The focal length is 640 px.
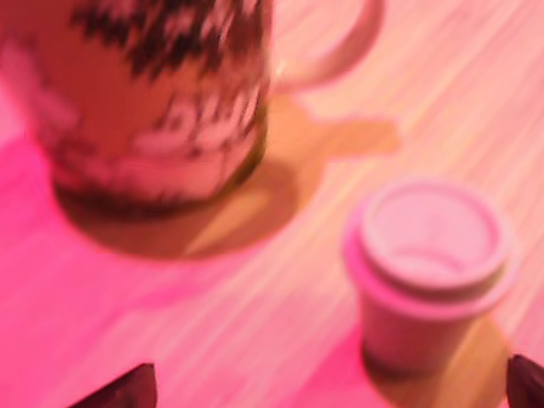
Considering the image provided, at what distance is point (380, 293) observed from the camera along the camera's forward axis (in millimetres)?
126

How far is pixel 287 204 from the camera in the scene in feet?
0.629

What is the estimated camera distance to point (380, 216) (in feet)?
0.439

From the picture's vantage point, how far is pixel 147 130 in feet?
0.530

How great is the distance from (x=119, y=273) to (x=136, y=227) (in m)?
0.016

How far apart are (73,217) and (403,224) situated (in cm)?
10.4

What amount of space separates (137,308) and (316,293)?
0.047 metres

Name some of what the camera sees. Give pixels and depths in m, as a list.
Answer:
- cup [127,44]: 0.141 m
- capsule [424,273]: 0.123 m

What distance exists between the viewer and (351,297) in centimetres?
16.9

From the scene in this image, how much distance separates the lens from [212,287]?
0.173 m

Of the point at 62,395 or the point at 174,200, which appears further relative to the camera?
the point at 174,200

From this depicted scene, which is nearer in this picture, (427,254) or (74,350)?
(427,254)

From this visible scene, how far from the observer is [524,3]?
0.841 ft

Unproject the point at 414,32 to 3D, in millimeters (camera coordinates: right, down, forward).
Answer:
(54, -65, 247)

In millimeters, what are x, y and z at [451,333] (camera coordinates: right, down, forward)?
(37, 27, 130)

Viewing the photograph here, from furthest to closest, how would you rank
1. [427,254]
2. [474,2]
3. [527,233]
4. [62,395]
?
[474,2] → [527,233] → [62,395] → [427,254]

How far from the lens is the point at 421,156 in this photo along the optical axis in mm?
203

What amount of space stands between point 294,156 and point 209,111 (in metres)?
0.047
